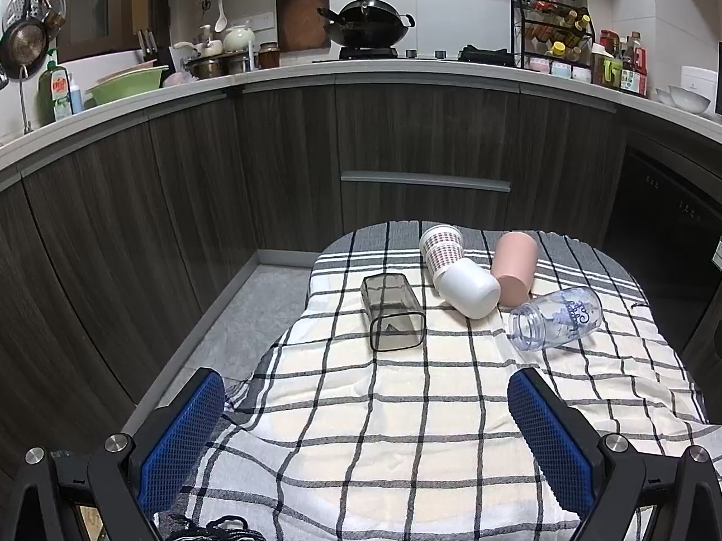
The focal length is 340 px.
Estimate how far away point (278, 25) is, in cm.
133.6
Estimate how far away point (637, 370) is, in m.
0.342
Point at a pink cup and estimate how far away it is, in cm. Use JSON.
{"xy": [514, 263], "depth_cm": 46.4}
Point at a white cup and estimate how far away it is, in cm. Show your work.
Pixel: (468, 286)
Edges: (448, 265), (490, 311)
Span in the image = sqrt((490 - 448)^2 + (311 - 265)^2) = 62 px
True span: about 8.5 cm
Distance = focal length * true span / span in the image = 340 * 8.5 / 62 = 46.6 cm
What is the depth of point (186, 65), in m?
1.315
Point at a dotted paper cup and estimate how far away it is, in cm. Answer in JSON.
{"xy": [442, 240], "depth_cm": 51.6}
